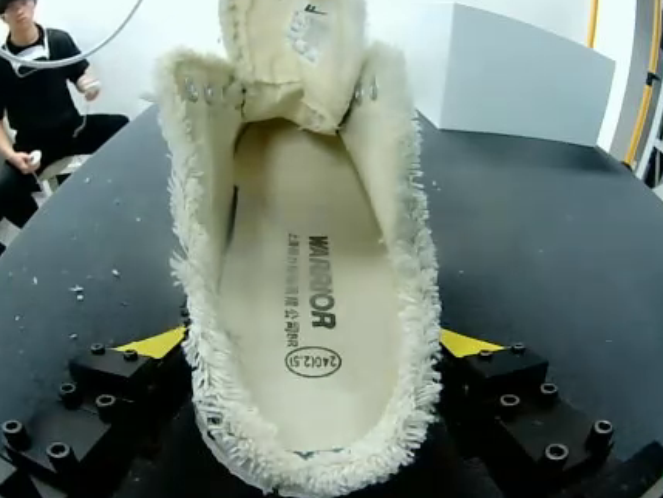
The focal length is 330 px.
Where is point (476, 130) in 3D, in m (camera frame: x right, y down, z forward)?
(0.170, -0.132, 0.333)

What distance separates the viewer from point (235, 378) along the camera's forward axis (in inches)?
3.07

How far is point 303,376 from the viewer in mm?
93

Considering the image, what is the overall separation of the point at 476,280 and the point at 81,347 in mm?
194

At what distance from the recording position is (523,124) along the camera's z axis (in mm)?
331

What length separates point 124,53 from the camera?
1174 mm

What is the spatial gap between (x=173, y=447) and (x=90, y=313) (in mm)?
81

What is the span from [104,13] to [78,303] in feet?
5.718

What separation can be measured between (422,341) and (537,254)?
0.467 ft

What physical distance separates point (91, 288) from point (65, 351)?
4.1 centimetres

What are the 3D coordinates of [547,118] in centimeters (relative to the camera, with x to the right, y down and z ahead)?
(28.1, -15.7, 32.6)

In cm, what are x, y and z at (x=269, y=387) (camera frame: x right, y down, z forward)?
(-1.8, 4.1, 8.9)

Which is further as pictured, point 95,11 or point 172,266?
point 95,11

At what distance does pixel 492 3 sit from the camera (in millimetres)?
1003

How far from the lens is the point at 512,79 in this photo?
0.291m

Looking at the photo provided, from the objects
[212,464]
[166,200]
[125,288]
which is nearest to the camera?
[212,464]

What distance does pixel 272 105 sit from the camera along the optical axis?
0.152 metres

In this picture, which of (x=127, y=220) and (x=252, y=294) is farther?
(x=127, y=220)

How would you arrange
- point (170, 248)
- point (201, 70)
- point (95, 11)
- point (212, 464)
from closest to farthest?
point (212, 464) < point (201, 70) < point (170, 248) < point (95, 11)

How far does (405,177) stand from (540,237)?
0.151 metres

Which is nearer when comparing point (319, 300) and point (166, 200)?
point (319, 300)

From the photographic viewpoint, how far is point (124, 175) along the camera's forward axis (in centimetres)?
22.6

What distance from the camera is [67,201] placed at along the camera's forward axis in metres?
0.195
